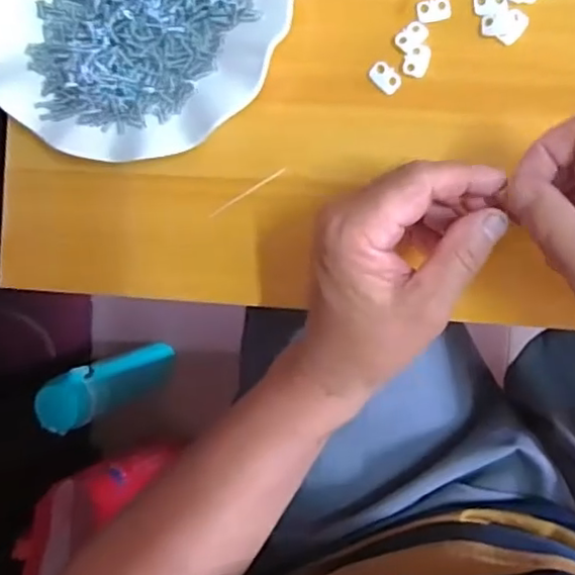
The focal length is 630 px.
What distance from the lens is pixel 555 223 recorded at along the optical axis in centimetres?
26.5

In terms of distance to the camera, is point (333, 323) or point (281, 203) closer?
point (333, 323)

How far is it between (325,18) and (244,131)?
84 millimetres

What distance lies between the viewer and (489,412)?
47.5 centimetres

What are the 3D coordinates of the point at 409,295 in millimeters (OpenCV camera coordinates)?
(59, 3, 287)

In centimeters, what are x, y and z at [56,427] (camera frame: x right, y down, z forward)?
(-23.6, 14.7, 75.3)

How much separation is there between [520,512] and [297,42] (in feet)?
1.114

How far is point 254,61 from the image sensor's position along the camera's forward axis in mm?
359

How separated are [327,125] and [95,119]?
133 mm

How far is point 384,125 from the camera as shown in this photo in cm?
36.7

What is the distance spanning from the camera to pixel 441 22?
343mm

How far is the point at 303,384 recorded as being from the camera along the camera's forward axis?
319 millimetres

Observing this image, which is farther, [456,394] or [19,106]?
[456,394]

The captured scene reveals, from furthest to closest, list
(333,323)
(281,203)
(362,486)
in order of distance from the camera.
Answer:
(362,486), (281,203), (333,323)

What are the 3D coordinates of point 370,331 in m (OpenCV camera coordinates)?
(0.041, 0.020, 0.292)

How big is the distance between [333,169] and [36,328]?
1.824 ft

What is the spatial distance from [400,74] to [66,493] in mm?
620

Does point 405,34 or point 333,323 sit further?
point 405,34

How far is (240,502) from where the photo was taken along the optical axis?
0.336 meters

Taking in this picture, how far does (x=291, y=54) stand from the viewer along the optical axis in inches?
15.07

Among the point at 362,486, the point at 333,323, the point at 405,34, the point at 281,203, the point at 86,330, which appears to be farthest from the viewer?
the point at 86,330

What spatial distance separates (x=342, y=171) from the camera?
0.374 m

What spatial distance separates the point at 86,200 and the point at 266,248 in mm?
117
